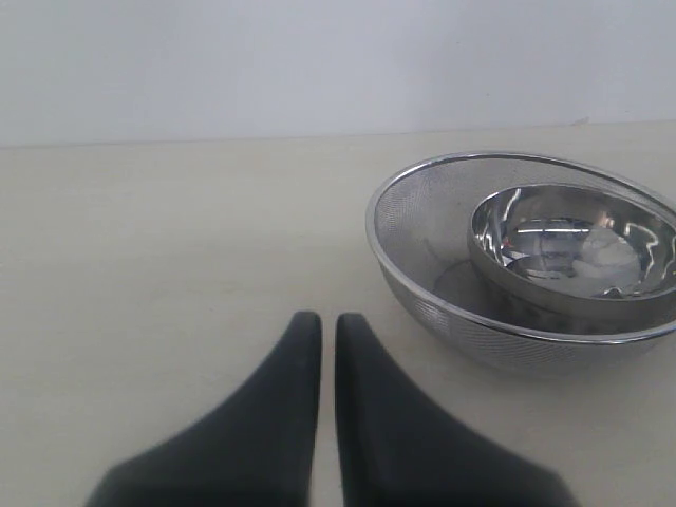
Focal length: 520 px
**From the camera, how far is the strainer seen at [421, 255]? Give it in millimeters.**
431

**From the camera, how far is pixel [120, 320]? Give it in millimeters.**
406

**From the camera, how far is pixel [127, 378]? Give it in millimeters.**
357

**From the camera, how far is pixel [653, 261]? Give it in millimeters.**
348

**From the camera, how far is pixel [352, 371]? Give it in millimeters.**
89

